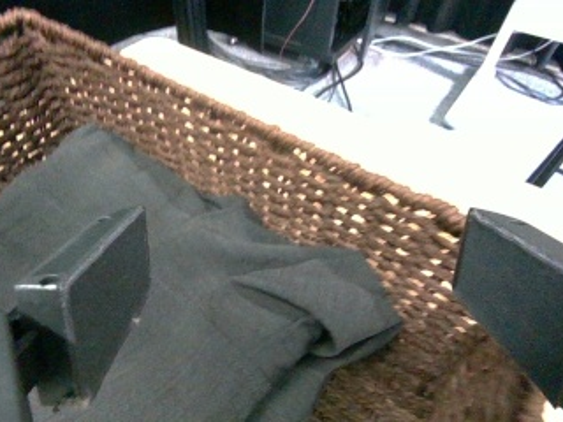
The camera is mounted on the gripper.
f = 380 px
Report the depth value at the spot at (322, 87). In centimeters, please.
about 159.1 cm

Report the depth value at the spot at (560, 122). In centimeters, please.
about 155.1 cm

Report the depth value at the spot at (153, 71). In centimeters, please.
about 23.8 cm

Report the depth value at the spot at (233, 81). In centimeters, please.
about 45.9 cm

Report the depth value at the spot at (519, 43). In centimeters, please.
about 175.3 cm

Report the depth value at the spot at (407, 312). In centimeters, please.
about 24.1 cm

